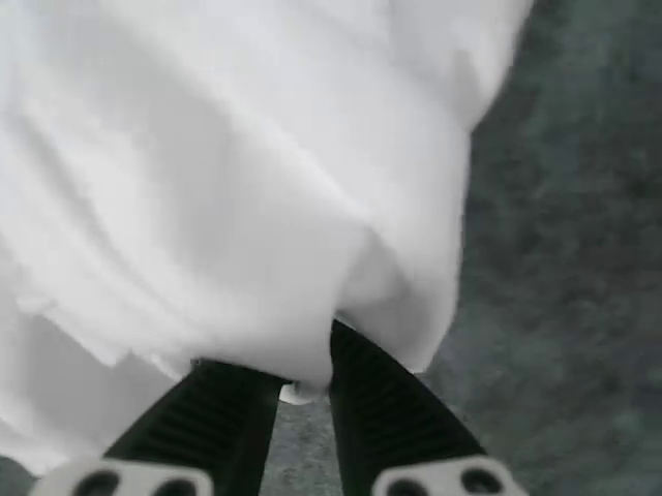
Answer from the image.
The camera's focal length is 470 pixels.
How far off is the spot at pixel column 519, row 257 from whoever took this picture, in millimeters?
138 millimeters
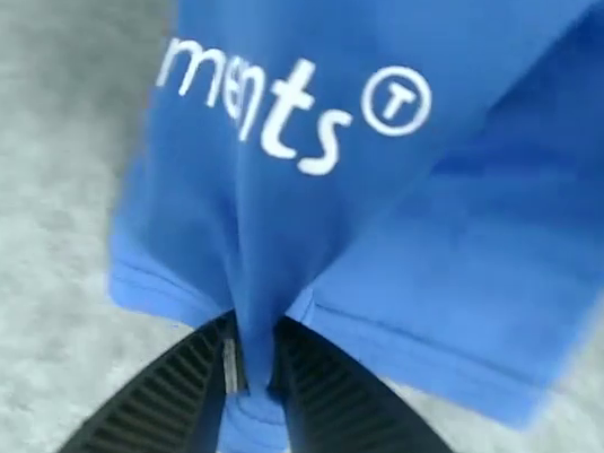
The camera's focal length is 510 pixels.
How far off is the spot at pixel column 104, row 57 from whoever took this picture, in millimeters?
152 millimeters
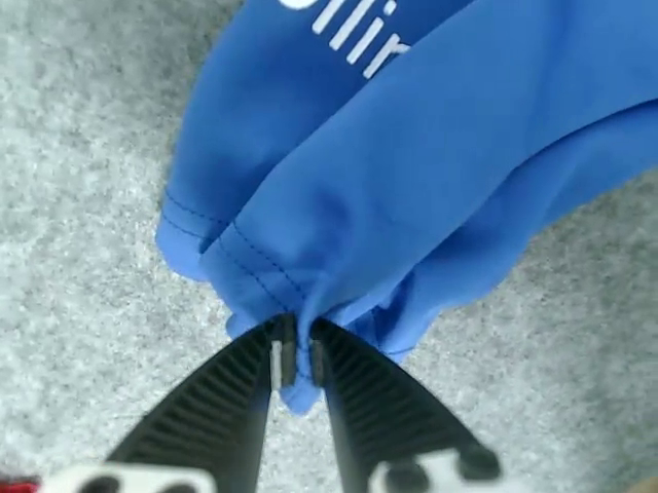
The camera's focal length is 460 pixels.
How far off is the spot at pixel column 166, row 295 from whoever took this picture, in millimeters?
158 millimeters
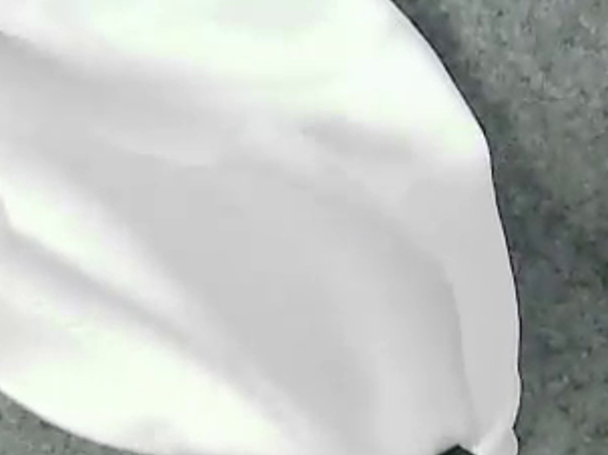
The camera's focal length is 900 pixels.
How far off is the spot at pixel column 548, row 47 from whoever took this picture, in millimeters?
247 millimeters
